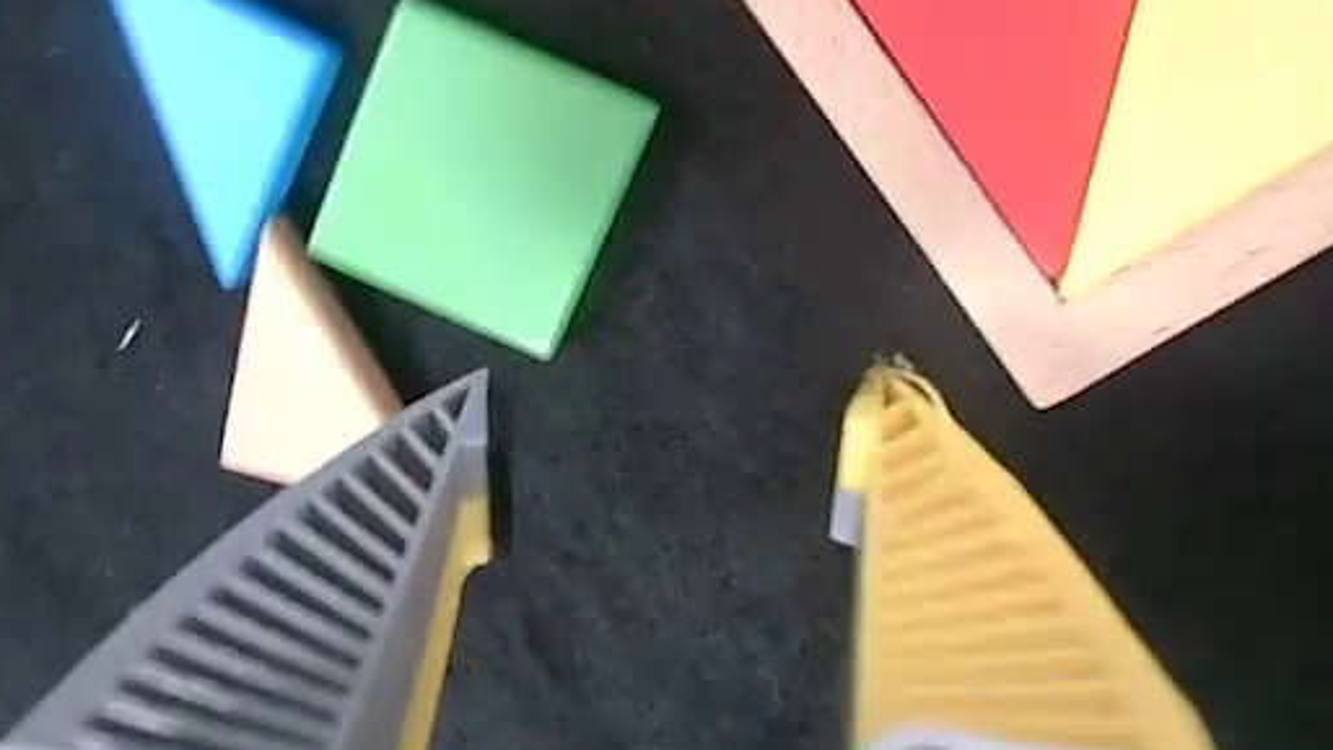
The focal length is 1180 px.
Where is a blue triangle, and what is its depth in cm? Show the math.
Location: (237, 81)
Endpoints: (157, 117), (336, 47)
Span in pixels = √((336 - 157)² + (117 - 47)²) = 192 px
Real span ≈ 2.5 cm
Distance = focal length × real span / span in pixels = 1180 × 2.5 / 192 = 15.4 cm
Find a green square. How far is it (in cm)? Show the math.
Location: (491, 154)
Endpoints: (422, 304), (532, 49)
Span in pixels = √((532 - 422)² + (304 - 49)²) = 278 px
Real span ≈ 3.5 cm
Distance = focal length × real span / span in pixels = 1180 × 3.5 / 278 = 14.9 cm
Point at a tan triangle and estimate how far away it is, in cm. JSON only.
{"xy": [312, 393], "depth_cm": 15.5}
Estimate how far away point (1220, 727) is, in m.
0.152
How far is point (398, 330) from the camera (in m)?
0.159
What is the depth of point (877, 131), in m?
0.141
